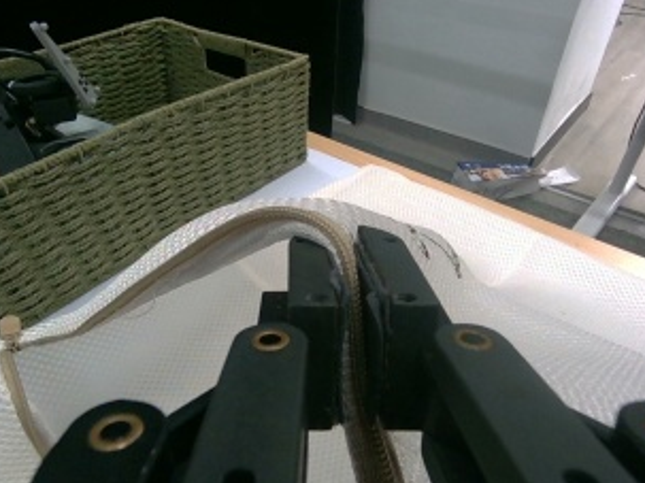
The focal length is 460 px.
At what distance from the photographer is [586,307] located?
348mm

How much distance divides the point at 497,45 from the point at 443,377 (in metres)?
1.65

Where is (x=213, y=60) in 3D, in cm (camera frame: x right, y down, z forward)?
(-13.8, -22.9, 58.0)

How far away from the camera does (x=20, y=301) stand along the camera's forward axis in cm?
32.5

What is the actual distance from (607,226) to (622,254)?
1.23m

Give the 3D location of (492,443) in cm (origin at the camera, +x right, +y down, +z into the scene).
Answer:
(2.0, 2.3, 5.4)

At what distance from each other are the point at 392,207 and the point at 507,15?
129.0cm

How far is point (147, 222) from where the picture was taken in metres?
0.38

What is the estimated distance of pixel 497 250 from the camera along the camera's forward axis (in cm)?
39.6

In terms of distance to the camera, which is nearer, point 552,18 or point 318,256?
point 318,256

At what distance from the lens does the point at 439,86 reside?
1671 mm

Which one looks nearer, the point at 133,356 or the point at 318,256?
the point at 318,256

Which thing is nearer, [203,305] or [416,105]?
[203,305]

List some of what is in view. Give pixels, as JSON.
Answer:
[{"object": "mesh laundry bag", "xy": [535, 305]}]

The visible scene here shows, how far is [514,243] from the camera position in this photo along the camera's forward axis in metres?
0.40

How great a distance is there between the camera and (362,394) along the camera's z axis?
0.09m

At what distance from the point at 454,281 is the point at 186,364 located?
8.26 inches

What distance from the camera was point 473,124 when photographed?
167.7 centimetres
